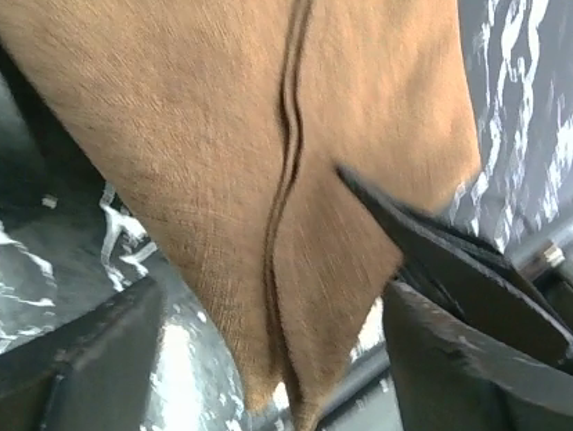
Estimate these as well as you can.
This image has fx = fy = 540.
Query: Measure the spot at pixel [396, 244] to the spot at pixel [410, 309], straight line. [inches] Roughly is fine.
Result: 3 in
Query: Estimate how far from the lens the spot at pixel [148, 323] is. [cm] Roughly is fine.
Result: 13 cm
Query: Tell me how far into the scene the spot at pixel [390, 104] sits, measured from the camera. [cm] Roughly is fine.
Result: 25 cm
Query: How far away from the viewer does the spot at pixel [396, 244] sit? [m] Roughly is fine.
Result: 0.20 m
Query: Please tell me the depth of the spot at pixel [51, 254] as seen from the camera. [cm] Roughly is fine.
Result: 17 cm
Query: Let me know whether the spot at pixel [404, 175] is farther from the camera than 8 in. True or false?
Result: true
